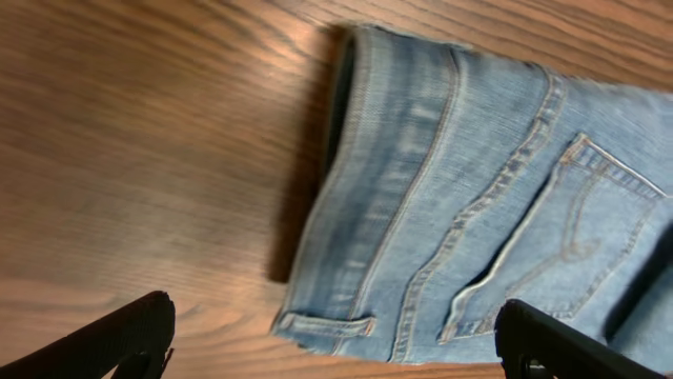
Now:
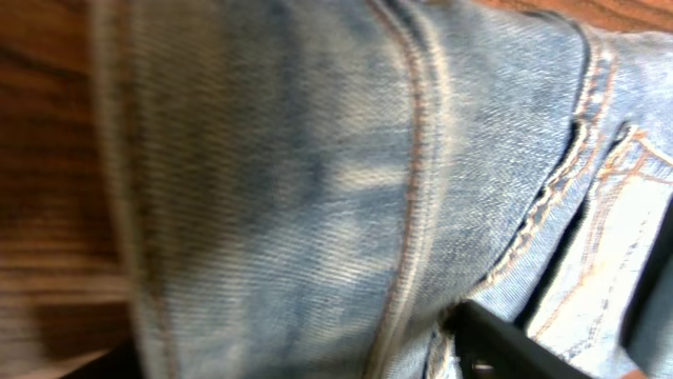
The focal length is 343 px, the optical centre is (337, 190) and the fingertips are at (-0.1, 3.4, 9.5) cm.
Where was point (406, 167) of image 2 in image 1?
[438, 114]
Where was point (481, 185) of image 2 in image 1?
[479, 140]
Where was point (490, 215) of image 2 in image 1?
[484, 157]
